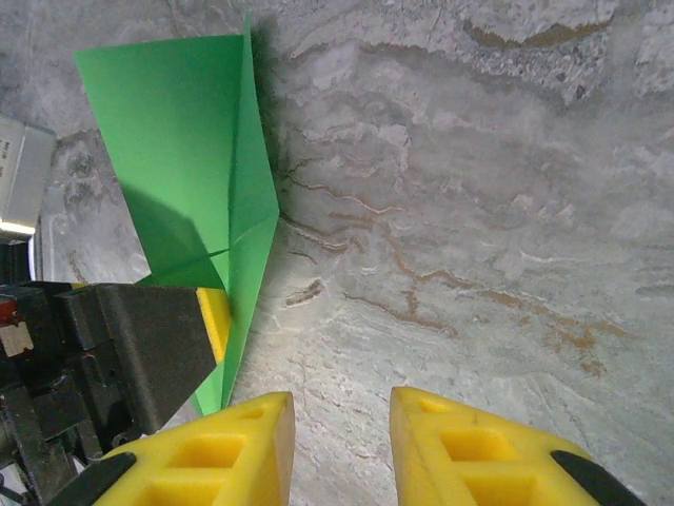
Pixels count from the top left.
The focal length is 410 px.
Seen from the camera, of point 164,466 and the plane at 190,137 the further one is the plane at 190,137.
The vector from point 231,294 to the plane at 190,137 has a length of 8 cm.
Point 552,213 has a depth from the camera of 11 cm.
